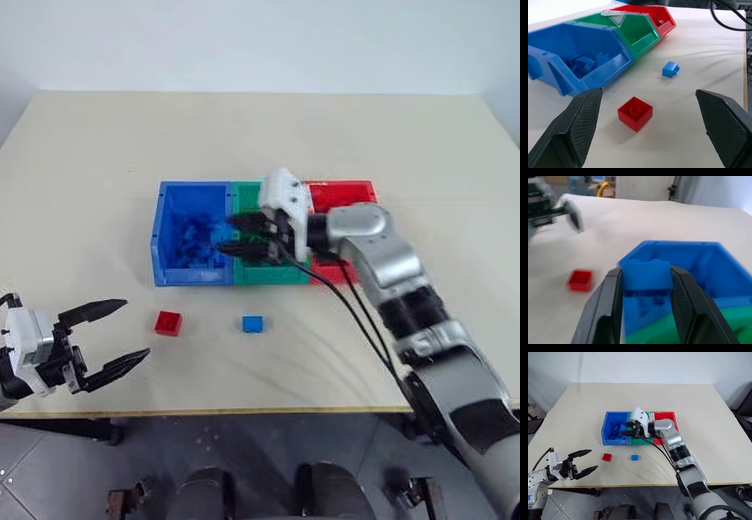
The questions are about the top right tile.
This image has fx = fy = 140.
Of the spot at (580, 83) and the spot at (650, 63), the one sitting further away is the spot at (650, 63).
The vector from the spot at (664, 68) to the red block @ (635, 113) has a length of 4.7 inches.
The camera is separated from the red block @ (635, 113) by 6.5 inches.
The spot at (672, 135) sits 6.3 inches from the camera.
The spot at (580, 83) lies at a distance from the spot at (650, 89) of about 4.3 inches.
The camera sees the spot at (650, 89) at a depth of 9.1 inches.
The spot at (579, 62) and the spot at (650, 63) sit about 5.8 inches from each other.
